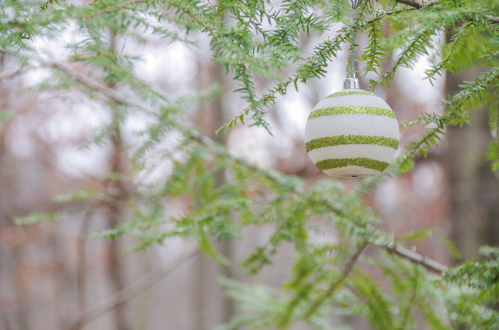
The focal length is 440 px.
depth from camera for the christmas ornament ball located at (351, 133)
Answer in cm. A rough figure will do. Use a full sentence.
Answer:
Relative to the camera, the christmas ornament ball located at (351, 133) sits at a depth of 28 cm.
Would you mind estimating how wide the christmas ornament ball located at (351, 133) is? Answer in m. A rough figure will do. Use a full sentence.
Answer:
Width-wise, the christmas ornament ball located at (351, 133) comes in at 0.06 m.
